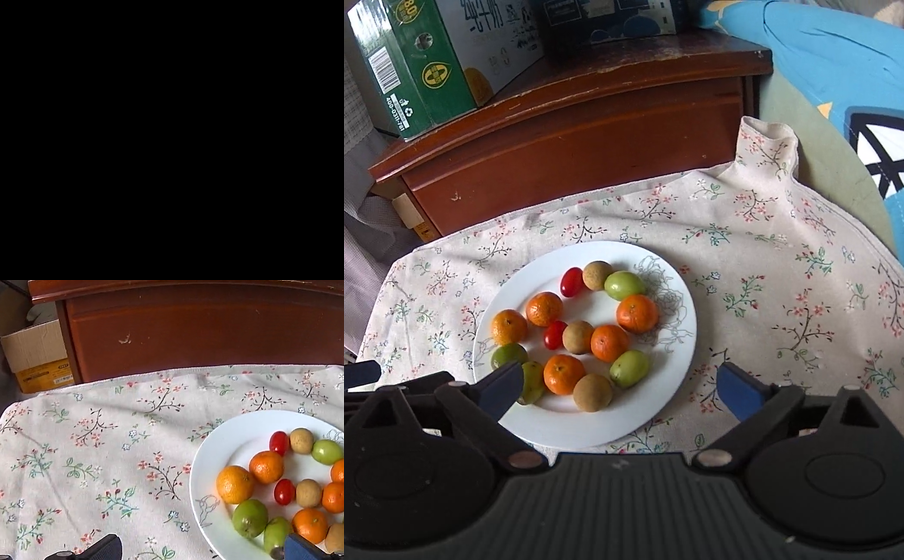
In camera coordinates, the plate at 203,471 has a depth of 26.6 centimeters.
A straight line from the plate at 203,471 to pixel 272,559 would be 10.3 centimeters long.
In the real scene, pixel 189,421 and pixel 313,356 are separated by 21.7 centimeters, point to point.
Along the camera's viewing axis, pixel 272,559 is 20.0 centimeters out.
